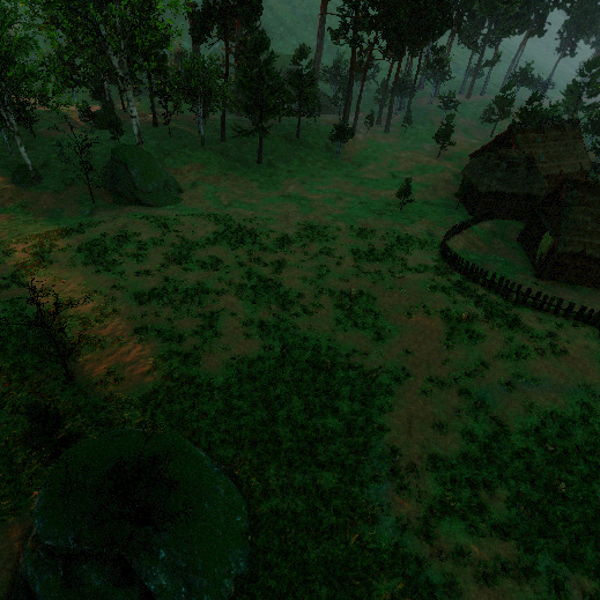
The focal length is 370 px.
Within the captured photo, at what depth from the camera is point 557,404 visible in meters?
19.5

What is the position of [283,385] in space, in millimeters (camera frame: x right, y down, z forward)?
(-916, 4656, 19771)

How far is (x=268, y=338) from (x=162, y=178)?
86.6 feet

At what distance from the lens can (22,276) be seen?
25807 mm

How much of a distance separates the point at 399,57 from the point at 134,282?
207ft

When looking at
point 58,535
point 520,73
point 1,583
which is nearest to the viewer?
point 58,535

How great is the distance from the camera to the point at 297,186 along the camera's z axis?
155 ft

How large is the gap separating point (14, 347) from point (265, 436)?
50.0 feet

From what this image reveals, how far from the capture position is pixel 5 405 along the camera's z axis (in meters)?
16.6

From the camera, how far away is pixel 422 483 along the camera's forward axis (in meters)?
15.9

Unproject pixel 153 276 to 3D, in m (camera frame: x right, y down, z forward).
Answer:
(-10.97, -1.68, 27.04)

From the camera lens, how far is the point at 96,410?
16929 millimetres

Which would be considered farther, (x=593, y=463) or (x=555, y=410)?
(x=555, y=410)

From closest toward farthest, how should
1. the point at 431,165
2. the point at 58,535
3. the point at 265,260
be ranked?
the point at 58,535 → the point at 265,260 → the point at 431,165

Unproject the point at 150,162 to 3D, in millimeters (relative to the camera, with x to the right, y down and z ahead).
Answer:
(-16193, -14780, 39872)

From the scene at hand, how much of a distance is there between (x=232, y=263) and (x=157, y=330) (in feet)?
32.2

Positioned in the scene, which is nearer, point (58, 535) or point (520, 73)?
point (58, 535)

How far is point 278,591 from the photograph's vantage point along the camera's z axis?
39.8 ft

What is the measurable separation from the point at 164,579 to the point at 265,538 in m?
3.80

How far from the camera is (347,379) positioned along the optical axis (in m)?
20.6

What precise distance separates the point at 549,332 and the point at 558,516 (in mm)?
11730

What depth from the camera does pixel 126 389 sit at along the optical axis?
1830 cm
